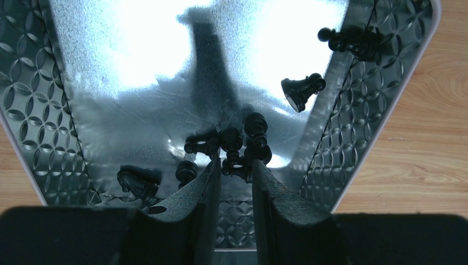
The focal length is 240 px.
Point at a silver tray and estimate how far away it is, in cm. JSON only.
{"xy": [112, 84], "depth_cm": 14.2}
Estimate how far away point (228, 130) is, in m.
0.168
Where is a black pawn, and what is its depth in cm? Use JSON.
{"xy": [299, 89], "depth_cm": 14.8}
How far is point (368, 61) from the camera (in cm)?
13.1
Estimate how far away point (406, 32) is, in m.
0.105
